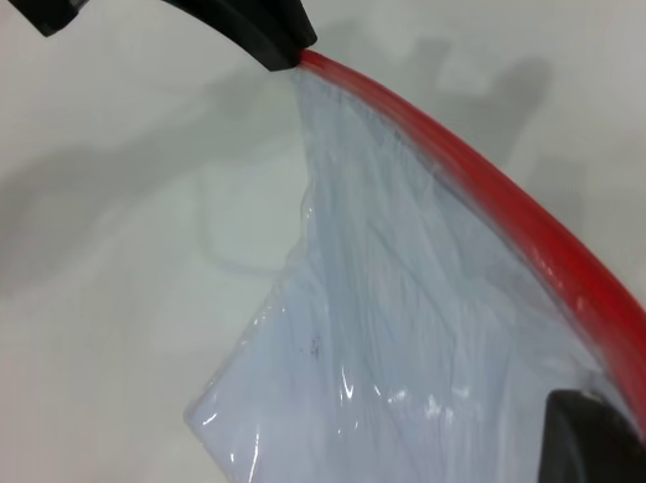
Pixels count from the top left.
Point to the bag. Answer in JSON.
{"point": [397, 338]}
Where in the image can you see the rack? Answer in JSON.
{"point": null}
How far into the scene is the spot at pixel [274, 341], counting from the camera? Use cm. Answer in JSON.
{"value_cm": 40.3}
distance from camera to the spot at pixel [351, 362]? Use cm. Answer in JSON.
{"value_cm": 36.9}
